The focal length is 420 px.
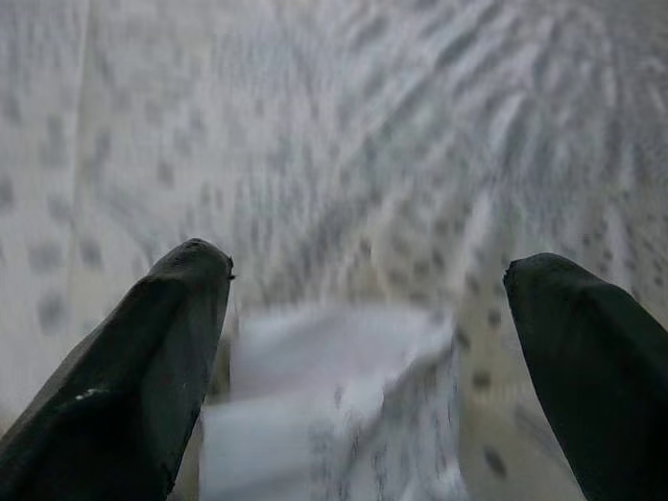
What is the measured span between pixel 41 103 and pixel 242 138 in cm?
7.2

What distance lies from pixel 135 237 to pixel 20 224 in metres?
0.031

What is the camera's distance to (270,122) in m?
0.190

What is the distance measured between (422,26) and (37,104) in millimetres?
273

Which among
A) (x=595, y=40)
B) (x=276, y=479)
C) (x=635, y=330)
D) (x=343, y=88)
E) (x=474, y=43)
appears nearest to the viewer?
(x=635, y=330)

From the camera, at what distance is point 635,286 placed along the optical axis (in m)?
0.215

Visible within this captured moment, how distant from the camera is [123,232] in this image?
0.438 ft

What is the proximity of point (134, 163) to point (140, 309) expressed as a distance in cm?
10.1

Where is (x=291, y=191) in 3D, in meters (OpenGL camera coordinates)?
(-0.016, 0.023, -0.169)

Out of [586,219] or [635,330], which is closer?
[635,330]

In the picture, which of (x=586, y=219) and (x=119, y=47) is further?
(x=586, y=219)

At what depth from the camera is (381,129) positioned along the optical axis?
21.8 cm

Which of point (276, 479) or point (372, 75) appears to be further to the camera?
point (372, 75)

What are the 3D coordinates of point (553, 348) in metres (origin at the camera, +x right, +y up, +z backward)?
(0.043, -0.019, -0.082)

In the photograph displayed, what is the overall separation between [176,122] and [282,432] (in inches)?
5.13

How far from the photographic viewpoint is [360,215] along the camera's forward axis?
0.573 ft

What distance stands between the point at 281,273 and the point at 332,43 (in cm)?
17.5

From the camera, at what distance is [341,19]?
28.2 centimetres

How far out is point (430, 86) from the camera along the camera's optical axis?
26.8cm

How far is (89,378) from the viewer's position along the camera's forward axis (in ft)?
0.187

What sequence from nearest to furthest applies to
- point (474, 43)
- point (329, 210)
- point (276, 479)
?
point (276, 479) → point (329, 210) → point (474, 43)

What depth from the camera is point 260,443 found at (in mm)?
91

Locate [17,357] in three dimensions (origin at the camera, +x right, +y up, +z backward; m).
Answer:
(-0.077, -0.026, -0.104)
